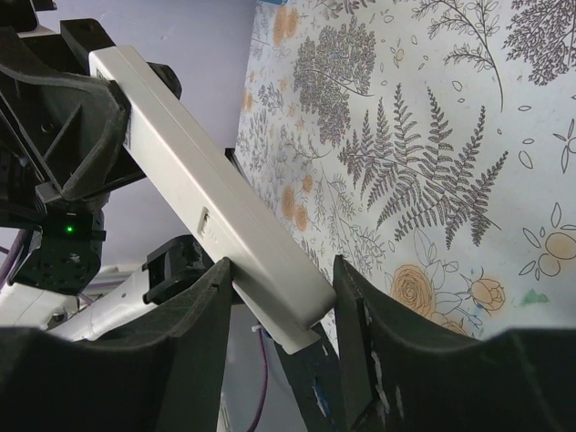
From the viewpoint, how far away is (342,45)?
1.007 ft

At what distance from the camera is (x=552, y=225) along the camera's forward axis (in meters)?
0.152

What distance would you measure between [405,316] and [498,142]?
5.14 inches

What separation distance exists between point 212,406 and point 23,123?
185mm

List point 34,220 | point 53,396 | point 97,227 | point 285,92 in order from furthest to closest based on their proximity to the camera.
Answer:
point 285,92, point 97,227, point 34,220, point 53,396

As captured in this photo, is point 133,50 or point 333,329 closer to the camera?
point 133,50

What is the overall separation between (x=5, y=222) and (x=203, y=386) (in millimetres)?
271

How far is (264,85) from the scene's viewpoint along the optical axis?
49.5 cm

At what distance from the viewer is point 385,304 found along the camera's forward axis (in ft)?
0.312

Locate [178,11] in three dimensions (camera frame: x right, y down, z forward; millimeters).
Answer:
(-159, -296, 518)

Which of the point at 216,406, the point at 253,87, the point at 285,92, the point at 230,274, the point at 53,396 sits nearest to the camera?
the point at 53,396

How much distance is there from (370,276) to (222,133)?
456mm

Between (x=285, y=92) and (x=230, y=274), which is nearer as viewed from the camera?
(x=230, y=274)

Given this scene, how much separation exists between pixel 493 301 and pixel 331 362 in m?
0.195

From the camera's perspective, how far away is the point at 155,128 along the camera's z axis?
142 millimetres

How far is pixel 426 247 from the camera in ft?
0.720

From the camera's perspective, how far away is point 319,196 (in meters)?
0.349

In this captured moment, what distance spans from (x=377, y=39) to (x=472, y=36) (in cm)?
8.7

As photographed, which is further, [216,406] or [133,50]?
[133,50]

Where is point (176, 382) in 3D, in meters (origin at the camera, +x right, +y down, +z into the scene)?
(-0.022, 0.033, 0.070)

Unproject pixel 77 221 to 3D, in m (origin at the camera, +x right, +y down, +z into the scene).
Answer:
(-0.180, 0.004, 0.304)

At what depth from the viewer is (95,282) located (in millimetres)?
662

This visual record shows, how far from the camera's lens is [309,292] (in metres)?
0.126
